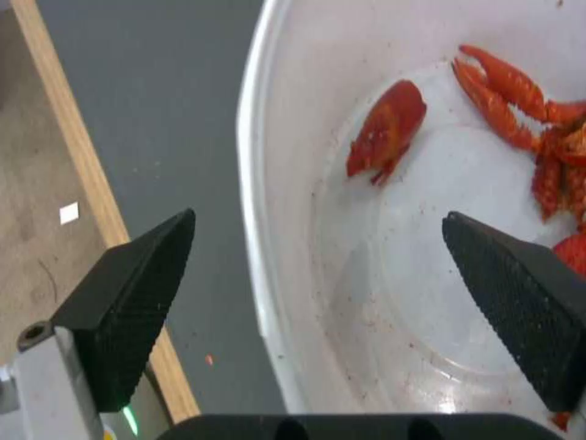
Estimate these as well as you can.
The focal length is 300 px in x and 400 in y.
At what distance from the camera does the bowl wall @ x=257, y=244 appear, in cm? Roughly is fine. about 9 cm
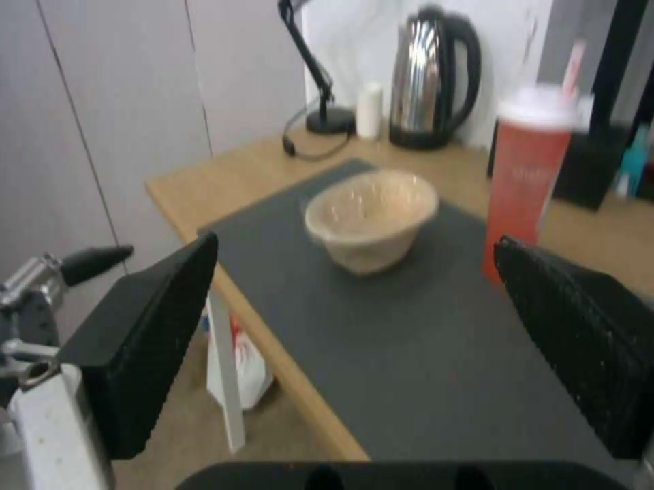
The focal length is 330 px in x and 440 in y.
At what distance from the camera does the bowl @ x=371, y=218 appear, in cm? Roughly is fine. about 54 cm
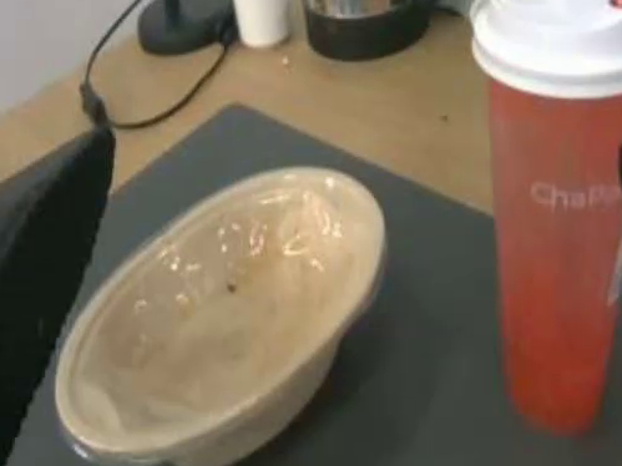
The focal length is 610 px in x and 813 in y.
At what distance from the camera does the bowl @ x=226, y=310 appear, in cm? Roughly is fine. about 42 cm
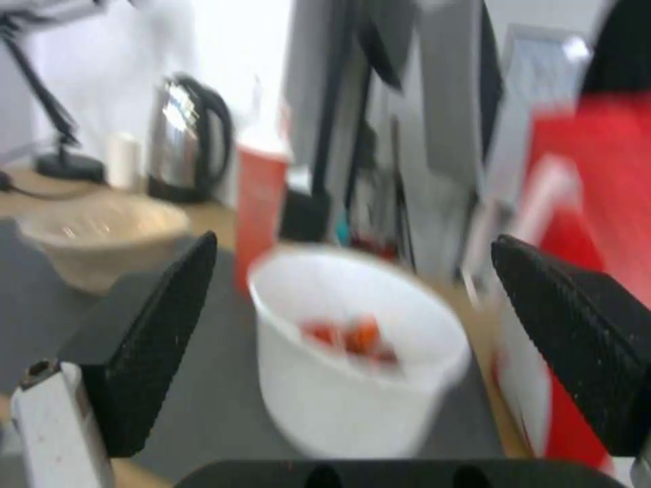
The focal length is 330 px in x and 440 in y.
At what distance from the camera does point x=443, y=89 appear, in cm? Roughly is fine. about 176 cm
